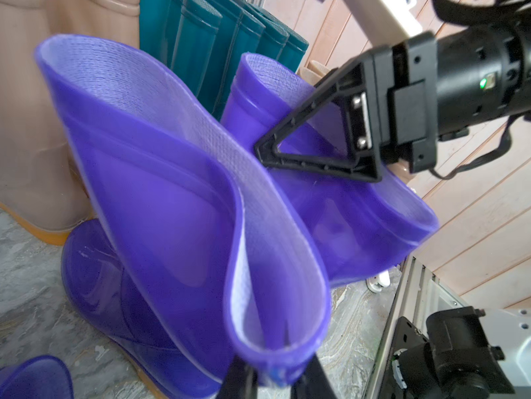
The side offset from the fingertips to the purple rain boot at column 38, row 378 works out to 4.5 in to the left.
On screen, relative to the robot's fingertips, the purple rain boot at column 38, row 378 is lower.
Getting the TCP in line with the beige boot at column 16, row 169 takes 9.9 in to the left and 0.7 in up.
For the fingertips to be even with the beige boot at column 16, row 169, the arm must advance 5.7 in.
